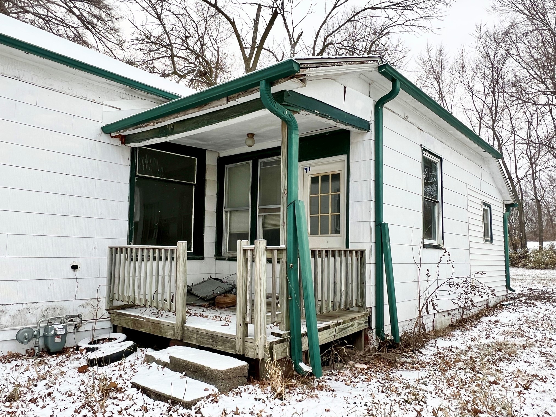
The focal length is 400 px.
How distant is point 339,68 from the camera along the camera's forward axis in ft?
13.1

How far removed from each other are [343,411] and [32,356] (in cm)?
349

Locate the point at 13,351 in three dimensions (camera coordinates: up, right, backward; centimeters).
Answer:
(-158, -294, -445)

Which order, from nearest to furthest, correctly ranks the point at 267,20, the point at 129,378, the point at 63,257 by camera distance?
the point at 129,378, the point at 63,257, the point at 267,20

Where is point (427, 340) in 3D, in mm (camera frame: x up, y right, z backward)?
(-1796, 2025, -5453)

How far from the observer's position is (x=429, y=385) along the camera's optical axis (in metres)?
3.74

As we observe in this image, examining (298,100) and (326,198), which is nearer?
(298,100)

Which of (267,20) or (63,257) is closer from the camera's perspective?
(63,257)

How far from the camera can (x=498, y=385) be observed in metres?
3.88

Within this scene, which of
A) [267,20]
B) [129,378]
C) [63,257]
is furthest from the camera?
[267,20]

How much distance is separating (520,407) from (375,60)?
3622 mm

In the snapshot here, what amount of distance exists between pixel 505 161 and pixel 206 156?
22682 mm

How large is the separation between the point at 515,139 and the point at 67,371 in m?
25.1

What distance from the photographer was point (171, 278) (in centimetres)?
433

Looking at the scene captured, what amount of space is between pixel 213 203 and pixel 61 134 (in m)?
2.46

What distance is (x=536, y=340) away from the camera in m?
5.73

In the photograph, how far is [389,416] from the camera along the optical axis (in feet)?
9.75

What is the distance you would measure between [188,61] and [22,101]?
38.2 feet

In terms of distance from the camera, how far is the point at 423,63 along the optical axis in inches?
923

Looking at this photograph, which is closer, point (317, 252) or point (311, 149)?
point (317, 252)

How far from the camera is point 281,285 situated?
3.71 meters

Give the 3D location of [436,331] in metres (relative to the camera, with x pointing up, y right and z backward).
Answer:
(-1.87, 2.40, -6.10)

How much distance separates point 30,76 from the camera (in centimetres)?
474
